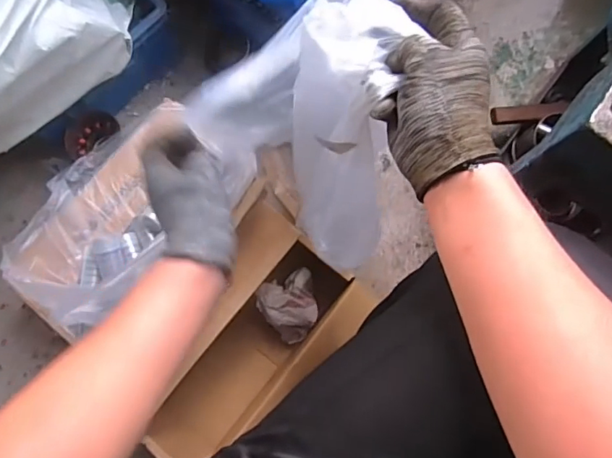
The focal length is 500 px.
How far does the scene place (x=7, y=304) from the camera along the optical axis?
85.7 cm

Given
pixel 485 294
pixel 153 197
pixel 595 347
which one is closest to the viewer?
pixel 595 347

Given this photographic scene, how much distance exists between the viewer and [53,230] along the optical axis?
710 mm

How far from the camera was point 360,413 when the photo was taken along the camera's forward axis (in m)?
0.403

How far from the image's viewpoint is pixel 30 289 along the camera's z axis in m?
0.625

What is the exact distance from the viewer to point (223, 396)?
83.1cm

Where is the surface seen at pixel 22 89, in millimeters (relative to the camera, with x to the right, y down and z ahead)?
(-361, -178, 640)

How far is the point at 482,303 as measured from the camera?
1.062 feet

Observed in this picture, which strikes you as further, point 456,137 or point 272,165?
point 272,165

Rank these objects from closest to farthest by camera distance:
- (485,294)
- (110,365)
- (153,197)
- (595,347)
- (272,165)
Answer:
(595,347) → (485,294) → (110,365) → (153,197) → (272,165)

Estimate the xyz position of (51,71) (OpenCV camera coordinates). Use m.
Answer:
(-0.335, -0.207, 0.661)

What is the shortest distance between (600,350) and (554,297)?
0.036 meters

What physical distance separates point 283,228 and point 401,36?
1.267ft

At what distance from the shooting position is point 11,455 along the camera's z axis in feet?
1.115

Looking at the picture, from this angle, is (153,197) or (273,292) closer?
(153,197)

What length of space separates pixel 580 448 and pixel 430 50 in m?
0.264

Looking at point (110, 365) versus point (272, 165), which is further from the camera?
point (272, 165)

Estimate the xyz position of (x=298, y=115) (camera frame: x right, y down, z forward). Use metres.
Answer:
(-0.008, -0.117, 0.516)

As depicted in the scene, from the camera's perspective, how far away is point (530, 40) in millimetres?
920

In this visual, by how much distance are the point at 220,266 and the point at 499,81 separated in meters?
0.687

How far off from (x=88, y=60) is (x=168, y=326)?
1.490 feet

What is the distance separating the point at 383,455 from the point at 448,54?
0.302 meters

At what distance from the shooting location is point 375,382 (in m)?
0.406
